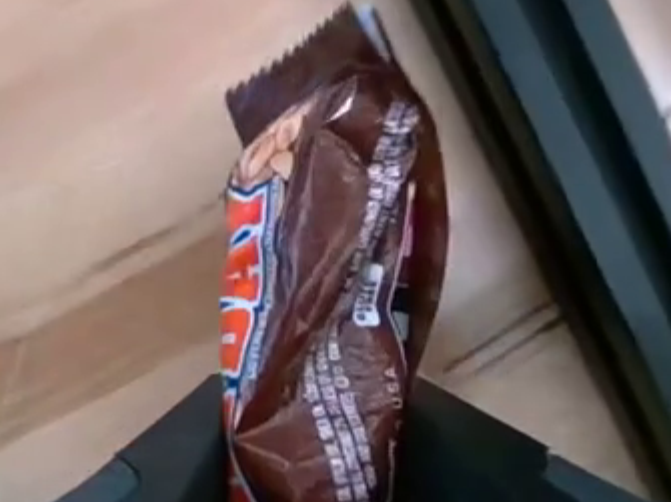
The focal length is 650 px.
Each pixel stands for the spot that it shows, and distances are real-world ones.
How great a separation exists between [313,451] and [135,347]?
0.051 meters

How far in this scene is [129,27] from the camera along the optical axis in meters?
0.117

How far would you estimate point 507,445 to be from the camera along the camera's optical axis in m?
0.079

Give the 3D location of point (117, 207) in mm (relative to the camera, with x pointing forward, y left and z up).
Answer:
(117, 40, 8)

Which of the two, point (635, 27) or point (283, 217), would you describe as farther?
point (635, 27)

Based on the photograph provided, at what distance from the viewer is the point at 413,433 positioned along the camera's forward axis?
0.089m

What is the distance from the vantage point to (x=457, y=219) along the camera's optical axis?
12.5 cm

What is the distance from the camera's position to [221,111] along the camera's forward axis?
0.392 feet

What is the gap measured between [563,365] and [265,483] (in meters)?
0.070

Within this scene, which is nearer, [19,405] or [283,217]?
[283,217]

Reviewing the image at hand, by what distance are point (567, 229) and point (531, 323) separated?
0.021 meters

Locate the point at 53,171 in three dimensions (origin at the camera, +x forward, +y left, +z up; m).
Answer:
(0.115, 0.052, 0.015)

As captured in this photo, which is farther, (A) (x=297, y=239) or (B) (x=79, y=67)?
(B) (x=79, y=67)

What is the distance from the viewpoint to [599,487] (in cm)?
6.9

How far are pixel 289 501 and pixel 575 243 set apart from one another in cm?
6.6

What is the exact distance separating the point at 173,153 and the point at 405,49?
4.7cm

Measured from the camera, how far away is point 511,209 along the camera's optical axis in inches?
4.97

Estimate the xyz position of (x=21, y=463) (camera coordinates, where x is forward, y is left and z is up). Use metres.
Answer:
(0.115, 0.060, -0.040)

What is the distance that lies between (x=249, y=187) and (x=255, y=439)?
1.35 inches

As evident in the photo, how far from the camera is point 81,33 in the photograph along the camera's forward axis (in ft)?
0.378

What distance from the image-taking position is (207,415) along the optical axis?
0.085m
